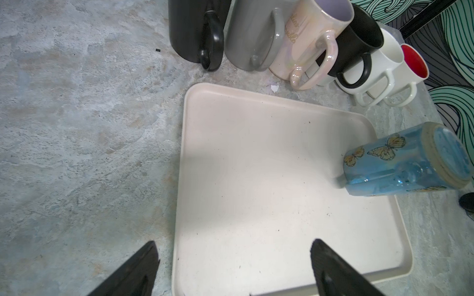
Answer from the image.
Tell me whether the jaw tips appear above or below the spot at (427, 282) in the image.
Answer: Above.
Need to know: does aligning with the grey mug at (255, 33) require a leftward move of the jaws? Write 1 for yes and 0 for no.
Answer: 0
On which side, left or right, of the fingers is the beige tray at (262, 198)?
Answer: Right.
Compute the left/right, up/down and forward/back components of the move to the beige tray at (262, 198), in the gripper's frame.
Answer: 0.040 meters right, 0.075 meters down, 0.119 meters forward.
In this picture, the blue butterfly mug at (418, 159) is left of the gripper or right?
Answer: Right.
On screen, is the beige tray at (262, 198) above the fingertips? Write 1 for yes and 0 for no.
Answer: 1.
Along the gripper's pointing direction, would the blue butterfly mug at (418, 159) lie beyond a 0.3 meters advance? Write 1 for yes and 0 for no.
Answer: 0
